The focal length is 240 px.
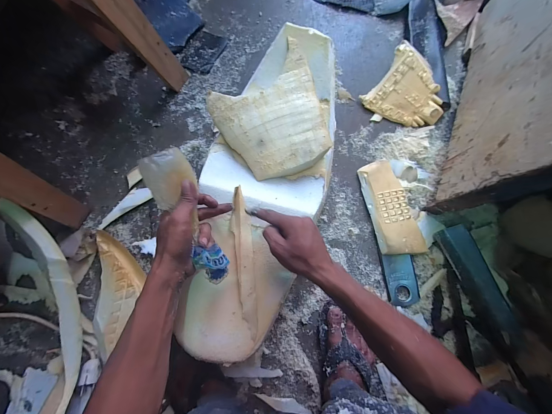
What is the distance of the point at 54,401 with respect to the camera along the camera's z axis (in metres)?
0.444

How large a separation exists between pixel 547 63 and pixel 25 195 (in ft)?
2.909

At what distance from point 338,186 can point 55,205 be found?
60.2 centimetres

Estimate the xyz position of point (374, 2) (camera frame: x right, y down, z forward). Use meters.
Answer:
(0.280, -0.583, 0.672)

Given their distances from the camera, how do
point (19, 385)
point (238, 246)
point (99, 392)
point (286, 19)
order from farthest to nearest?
1. point (286, 19)
2. point (19, 385)
3. point (238, 246)
4. point (99, 392)

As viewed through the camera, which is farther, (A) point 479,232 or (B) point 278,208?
(A) point 479,232

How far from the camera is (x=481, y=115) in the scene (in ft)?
1.618

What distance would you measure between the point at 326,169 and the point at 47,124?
2.211ft

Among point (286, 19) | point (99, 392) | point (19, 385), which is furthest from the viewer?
point (286, 19)

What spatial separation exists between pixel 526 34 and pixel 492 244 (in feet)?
1.449

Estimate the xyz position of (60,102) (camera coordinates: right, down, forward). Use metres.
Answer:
(-0.531, -0.258, 0.584)

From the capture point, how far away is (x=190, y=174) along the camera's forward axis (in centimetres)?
35.1

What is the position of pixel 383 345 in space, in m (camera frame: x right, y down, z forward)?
(0.140, 0.181, 0.308)

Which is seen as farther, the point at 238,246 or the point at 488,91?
the point at 488,91

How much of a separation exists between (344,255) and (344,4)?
2.307 feet

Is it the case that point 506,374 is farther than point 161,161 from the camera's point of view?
Yes

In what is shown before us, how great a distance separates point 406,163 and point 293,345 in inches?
20.18

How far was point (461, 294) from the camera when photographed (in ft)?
1.791

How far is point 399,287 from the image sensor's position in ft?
1.830

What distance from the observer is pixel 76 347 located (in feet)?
1.499

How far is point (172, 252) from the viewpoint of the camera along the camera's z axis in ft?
1.025

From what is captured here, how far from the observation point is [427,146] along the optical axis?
0.610 metres

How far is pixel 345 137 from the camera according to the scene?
0.615m
